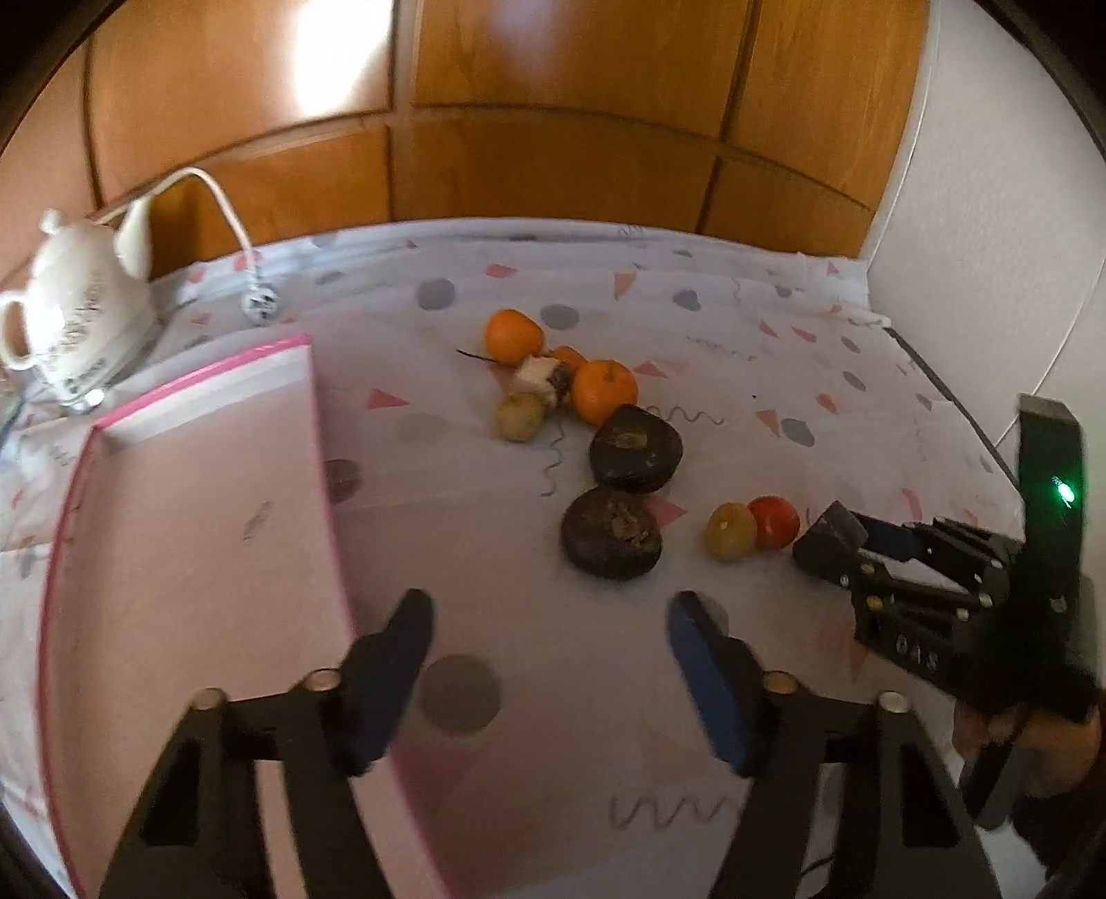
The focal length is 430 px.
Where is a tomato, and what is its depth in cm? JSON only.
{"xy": [778, 519], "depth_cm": 19.0}
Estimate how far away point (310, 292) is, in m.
0.313
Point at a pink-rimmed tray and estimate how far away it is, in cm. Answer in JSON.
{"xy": [193, 563], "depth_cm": 14.8}
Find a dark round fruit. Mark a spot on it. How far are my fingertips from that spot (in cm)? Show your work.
Where the fingertips would meet: pixel (547, 591), depth ≈ 13.1 cm
Dark round fruit: pixel (608, 532), depth ≈ 17.1 cm
Forward = object depth − fingertip depth = 17.1 − 13.1 = 4.0 cm
Right of the fingertips ≈ 2.5 cm
Down from the fingertips ≈ -1.4 cm
Straight-line distance = √(forward² + right² + down²) = √(4.0² + 2.5² + (-1.4)²) = 4.9 cm
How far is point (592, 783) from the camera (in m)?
0.123
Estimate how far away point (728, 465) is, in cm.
23.7
